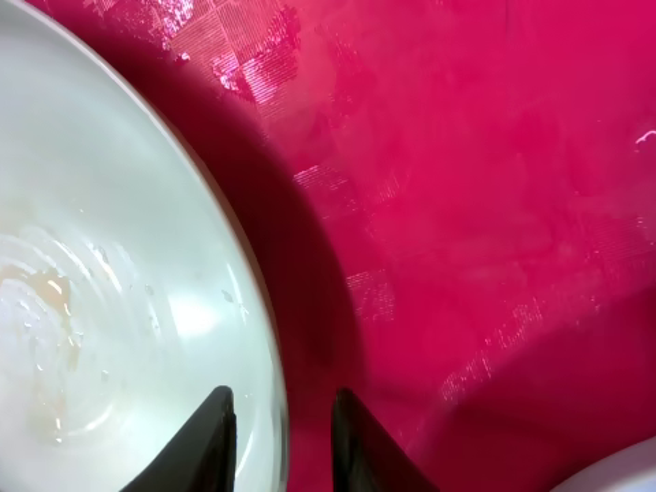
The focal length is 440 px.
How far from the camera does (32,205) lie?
111 millimetres

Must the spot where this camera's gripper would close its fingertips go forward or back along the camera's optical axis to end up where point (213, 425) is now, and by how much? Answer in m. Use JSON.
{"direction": "back", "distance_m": 0.022}

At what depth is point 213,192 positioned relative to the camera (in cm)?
9.7

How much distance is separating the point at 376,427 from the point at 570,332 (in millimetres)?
45

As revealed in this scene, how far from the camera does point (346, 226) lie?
0.314 ft

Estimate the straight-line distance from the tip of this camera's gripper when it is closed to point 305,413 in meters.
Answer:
0.019

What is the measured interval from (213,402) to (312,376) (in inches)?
1.27

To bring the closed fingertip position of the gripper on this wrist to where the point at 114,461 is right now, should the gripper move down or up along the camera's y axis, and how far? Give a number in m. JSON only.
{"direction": "down", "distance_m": 0.031}

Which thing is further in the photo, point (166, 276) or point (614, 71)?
point (166, 276)

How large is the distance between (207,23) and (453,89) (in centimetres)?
5.1

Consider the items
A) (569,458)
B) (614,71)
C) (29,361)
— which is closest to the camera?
(614,71)

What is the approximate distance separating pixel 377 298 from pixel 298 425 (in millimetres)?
42

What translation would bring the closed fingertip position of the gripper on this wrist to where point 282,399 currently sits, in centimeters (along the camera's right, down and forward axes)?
(-0.1, 0.2, 1.0)

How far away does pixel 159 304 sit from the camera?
0.359 ft

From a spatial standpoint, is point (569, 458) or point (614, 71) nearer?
point (614, 71)

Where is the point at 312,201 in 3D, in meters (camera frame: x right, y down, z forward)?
(-0.004, -0.010, 0.096)

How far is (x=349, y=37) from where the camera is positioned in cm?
8.5

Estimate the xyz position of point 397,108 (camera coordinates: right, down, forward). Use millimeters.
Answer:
(13, -26, 87)

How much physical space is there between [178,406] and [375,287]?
0.064m

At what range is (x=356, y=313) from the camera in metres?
0.101

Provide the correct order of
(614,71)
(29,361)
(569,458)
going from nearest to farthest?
(614,71)
(569,458)
(29,361)

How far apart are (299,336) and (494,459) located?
52 millimetres

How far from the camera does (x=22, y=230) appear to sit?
11.4 centimetres

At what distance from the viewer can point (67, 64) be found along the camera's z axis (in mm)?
95

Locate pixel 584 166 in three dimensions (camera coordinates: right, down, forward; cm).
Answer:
(4.5, -1.4, 8.3)

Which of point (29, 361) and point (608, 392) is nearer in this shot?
point (608, 392)

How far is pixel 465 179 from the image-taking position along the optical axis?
0.289ft
